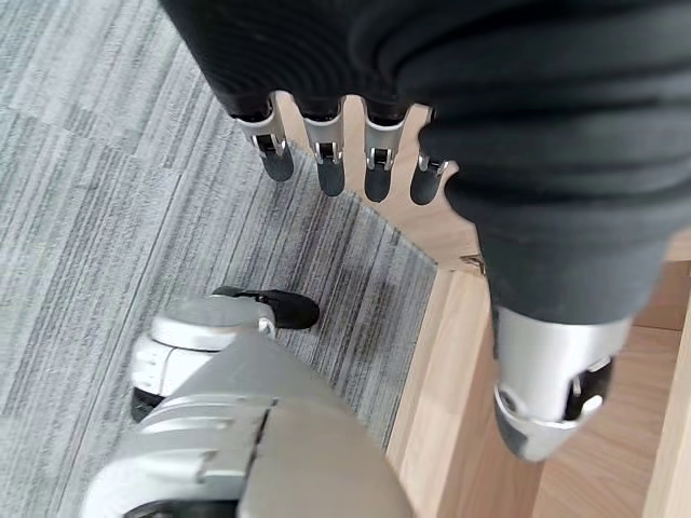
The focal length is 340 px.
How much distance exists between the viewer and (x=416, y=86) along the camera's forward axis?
0.061 meters

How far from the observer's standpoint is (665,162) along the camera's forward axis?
47 mm

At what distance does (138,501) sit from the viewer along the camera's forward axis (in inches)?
4.87

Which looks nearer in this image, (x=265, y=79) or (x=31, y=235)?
(x=265, y=79)

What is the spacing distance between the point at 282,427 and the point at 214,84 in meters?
0.126

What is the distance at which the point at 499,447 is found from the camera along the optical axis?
2.254 ft

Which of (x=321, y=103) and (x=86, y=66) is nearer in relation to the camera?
(x=321, y=103)

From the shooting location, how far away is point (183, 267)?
571mm

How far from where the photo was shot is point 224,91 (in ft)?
0.298

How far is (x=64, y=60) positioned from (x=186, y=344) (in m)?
0.554

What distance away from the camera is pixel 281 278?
24.47 inches

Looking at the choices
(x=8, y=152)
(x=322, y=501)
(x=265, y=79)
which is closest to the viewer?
(x=265, y=79)

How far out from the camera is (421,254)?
70.8 centimetres

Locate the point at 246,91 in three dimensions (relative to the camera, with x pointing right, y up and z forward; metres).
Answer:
(-0.027, 0.048, 0.087)

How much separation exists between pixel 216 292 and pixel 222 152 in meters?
0.244

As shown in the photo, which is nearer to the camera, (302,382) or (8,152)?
(302,382)

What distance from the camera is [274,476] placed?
11.9 centimetres

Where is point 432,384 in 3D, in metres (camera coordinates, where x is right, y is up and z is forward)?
(0.154, -0.207, 0.655)

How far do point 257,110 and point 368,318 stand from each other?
1.908 feet

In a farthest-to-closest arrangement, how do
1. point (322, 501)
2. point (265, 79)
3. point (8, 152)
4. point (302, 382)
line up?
point (8, 152)
point (302, 382)
point (322, 501)
point (265, 79)

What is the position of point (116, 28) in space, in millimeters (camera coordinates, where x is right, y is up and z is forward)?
(-380, 401, 542)

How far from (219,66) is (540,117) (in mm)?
70

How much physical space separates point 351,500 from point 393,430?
0.615 metres
